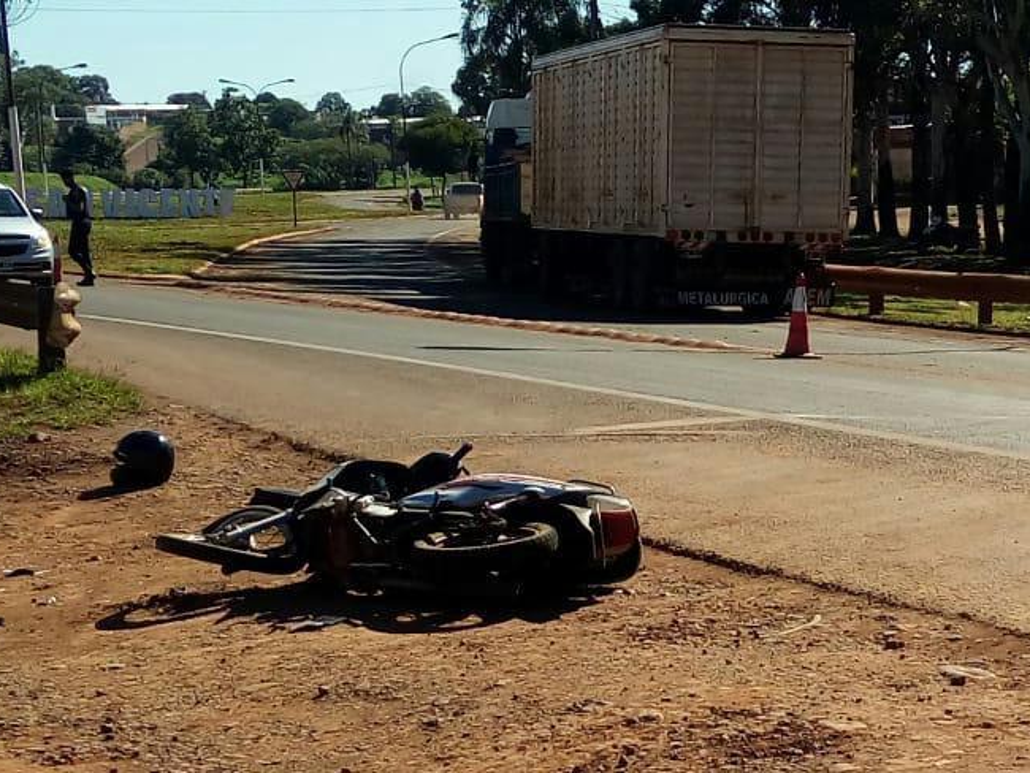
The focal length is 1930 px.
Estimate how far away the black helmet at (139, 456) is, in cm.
1074.2
